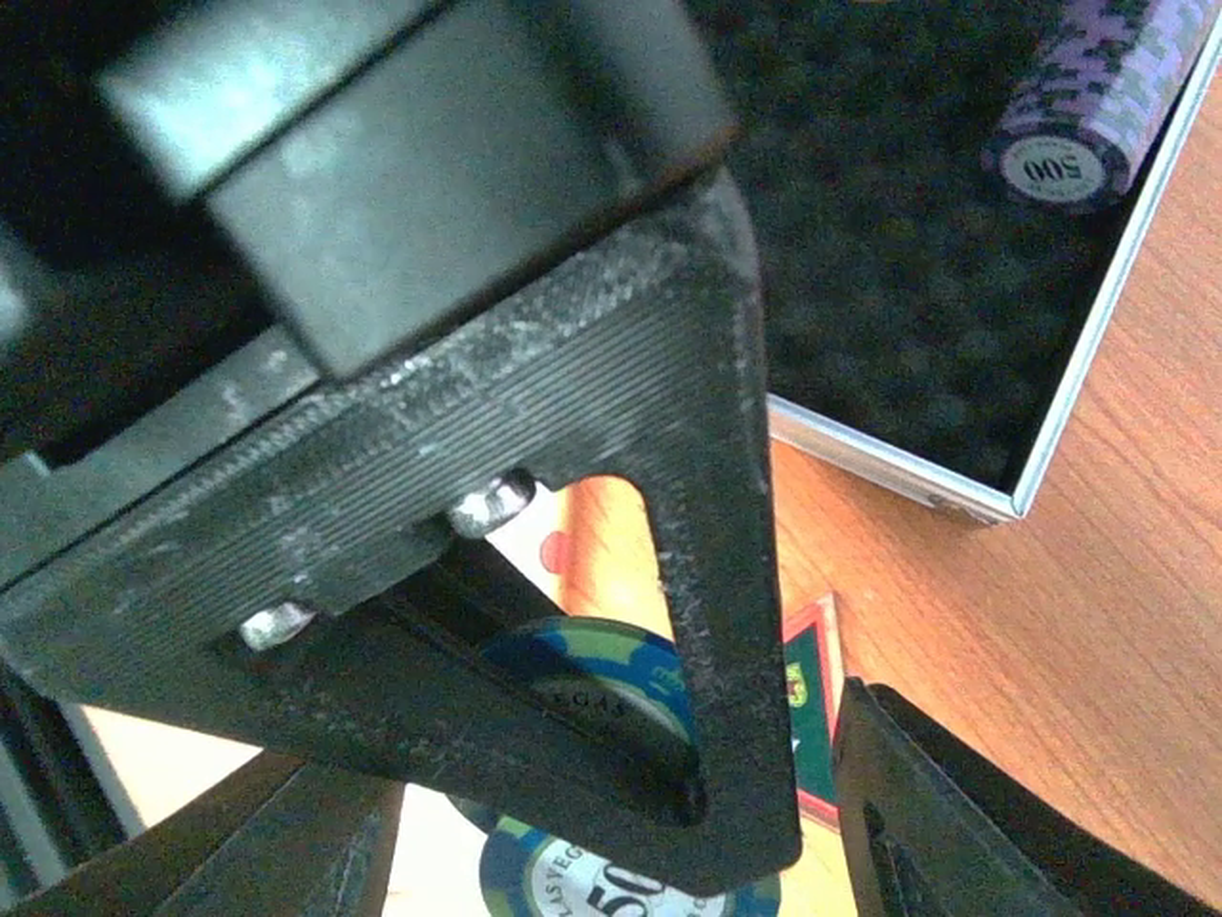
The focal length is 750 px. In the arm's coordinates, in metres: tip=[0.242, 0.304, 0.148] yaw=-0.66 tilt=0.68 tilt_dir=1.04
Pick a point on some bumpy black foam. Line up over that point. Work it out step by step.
Bumpy black foam: pixel (930, 297)
Going straight down, the gripper lands at: (620, 722)
Error right in the image ~ 0.080 m
Error up in the image ~ 0.109 m
Image right, in the arm's axes = (cos(yaw), sin(yaw)) = (cos(-0.66), sin(-0.66)) = (0.790, -0.613)
Image up, in the arm's axes = (-sin(yaw), cos(yaw)) = (0.613, 0.790)
Move = error right * image right + error up * image up = 0.080 * (0.790, -0.613) + 0.109 * (0.613, 0.790) = (0.130, 0.037) m
New position = tip + move = (0.242, 0.304) + (0.130, 0.037) = (0.372, 0.341) m
Length of the move = sqrt(0.130**2 + 0.037**2) = 0.135 m
Lined up to begin with (within 0.02 m)? 0.135 >= 0.02, so no
